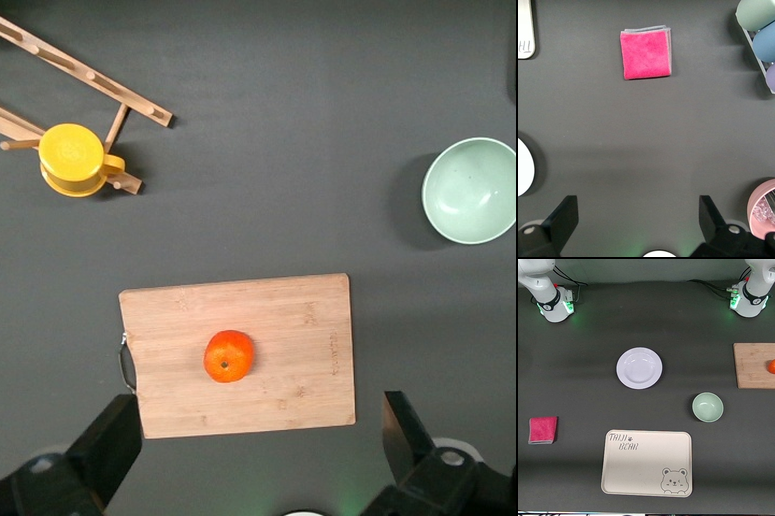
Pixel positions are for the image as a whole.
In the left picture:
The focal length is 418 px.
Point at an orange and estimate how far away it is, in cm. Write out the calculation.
Pixel: (229, 356)
Endpoints: (228, 330), (228, 382)
Apparent size = 382 - 330 = 52 px
True size ≈ 7.1 cm
Depth = focal length × true size / apparent size = 418 × 7.1 / 52 = 57.1 cm
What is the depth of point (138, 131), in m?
0.56
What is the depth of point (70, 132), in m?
0.47
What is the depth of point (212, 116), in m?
0.56
